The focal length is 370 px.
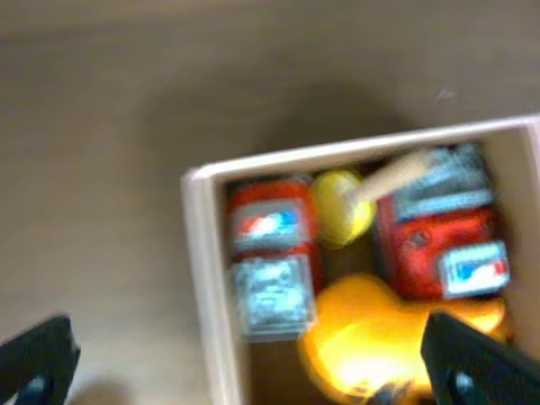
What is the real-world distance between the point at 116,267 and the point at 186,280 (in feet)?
0.203

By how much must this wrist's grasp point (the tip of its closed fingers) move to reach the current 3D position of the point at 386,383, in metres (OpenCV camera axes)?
(0.069, 0.065, 0.106)

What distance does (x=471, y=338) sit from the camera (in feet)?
0.256

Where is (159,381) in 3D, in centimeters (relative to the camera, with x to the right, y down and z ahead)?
(-9.3, 15.0, 29.9)

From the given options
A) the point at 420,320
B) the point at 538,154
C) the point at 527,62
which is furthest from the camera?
the point at 527,62

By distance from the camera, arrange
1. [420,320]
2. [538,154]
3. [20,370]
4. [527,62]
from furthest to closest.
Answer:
[527,62]
[420,320]
[538,154]
[20,370]

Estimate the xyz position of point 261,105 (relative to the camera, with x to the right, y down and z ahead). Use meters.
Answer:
(-0.007, -0.081, 0.303)

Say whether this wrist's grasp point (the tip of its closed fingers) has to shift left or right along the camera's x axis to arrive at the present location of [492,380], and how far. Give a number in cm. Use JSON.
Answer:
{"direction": "right", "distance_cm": 4.8}

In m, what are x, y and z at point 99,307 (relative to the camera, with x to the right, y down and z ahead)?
(-0.146, 0.090, 0.304)

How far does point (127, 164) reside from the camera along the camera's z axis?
1.007 ft

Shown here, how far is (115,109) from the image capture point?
0.309 meters

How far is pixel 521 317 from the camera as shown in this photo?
23.5 centimetres

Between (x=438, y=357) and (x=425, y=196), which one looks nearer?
(x=438, y=357)

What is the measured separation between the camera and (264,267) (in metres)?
0.216

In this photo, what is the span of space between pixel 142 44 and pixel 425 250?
277 mm

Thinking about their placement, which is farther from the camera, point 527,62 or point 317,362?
point 527,62

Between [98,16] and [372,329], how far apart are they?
0.332 m

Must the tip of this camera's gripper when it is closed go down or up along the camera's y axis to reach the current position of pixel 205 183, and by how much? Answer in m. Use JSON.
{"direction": "up", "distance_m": 0.044}

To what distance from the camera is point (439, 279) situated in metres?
0.225

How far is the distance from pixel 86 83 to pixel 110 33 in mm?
49

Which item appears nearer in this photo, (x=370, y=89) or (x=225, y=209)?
(x=225, y=209)

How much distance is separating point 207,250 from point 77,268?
0.173 m

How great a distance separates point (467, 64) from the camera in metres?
0.296

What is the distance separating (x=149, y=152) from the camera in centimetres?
30.7

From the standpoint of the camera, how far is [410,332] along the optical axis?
21.0cm

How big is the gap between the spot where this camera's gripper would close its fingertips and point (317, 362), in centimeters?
13.7

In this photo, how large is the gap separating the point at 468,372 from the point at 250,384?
0.239 meters
